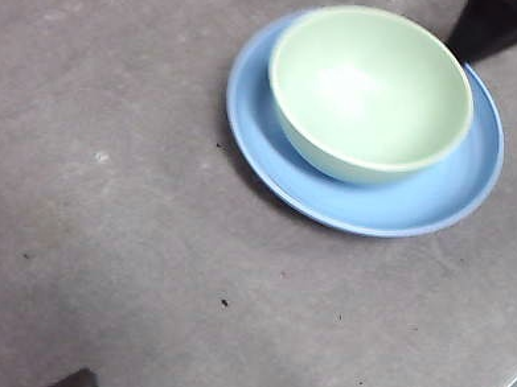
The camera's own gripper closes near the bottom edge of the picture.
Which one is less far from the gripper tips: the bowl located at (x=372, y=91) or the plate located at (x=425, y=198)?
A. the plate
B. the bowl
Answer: A
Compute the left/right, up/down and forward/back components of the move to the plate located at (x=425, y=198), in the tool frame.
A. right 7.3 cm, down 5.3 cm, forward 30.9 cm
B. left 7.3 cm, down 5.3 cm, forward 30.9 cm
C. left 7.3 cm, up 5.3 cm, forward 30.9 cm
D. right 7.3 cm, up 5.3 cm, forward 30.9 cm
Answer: A
